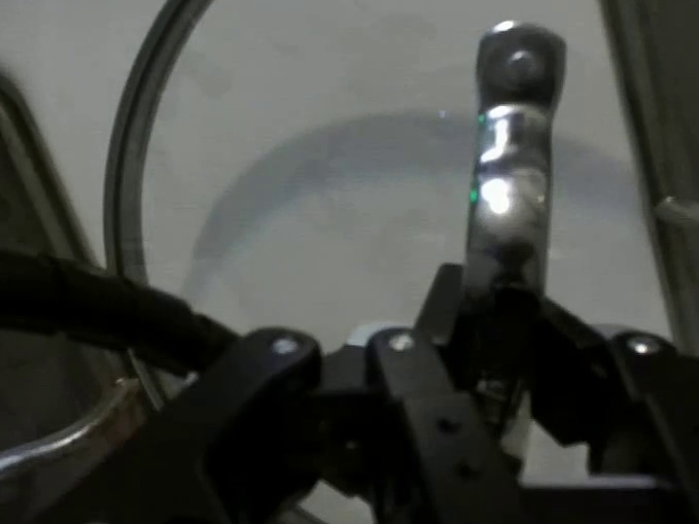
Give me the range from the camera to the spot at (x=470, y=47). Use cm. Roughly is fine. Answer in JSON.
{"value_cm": 22}
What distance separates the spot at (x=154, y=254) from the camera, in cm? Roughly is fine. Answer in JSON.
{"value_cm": 23}
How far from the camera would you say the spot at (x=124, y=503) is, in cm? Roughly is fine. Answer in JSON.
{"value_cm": 9}
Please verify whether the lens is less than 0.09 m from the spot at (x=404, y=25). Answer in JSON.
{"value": false}
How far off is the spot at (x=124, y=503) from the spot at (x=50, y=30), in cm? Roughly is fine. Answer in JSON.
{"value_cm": 17}
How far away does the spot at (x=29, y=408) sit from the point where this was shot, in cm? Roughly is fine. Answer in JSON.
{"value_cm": 26}
